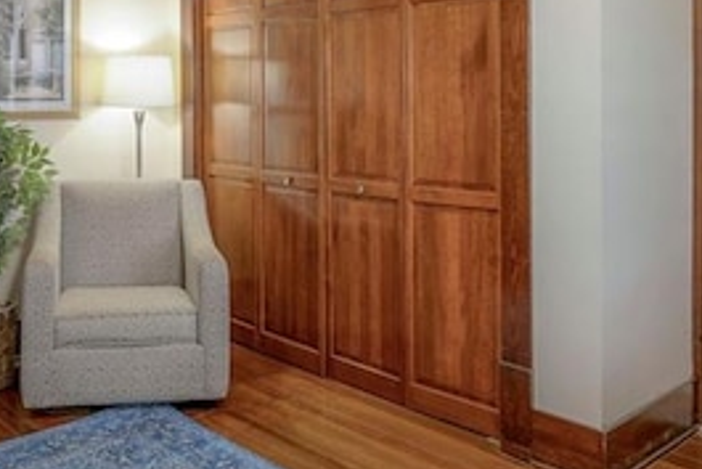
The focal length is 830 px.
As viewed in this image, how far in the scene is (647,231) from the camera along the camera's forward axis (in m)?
3.26

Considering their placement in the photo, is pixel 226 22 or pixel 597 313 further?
pixel 226 22

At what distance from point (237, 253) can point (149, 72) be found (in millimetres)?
1071

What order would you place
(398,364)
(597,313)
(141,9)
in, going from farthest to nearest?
(141,9) > (398,364) > (597,313)

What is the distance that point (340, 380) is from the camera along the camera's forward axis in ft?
13.1

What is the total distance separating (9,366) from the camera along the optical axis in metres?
3.70

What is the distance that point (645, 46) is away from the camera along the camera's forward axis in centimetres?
315

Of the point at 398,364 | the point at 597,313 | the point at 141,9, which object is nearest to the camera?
the point at 597,313

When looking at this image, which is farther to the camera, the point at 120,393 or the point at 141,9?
the point at 141,9

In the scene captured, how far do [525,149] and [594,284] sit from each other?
0.52m

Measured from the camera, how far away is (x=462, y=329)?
3.48m

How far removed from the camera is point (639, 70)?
3137 millimetres

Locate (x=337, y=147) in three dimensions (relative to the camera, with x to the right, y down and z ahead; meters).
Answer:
(-0.08, -0.41, 3.85)

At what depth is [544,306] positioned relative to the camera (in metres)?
3.20

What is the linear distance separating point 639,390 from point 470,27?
146cm

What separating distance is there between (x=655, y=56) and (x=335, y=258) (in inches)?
62.6

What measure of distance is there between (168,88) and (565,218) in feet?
6.92

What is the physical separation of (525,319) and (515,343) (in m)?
0.11

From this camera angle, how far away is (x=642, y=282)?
3.26 meters

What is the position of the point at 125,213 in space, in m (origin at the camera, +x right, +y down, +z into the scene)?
(-1.08, -0.10, 3.88)

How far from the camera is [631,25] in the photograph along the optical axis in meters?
3.07

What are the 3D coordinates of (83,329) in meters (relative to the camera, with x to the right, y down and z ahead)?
(-1.11, 0.39, 3.37)

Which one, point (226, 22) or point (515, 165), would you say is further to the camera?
point (226, 22)
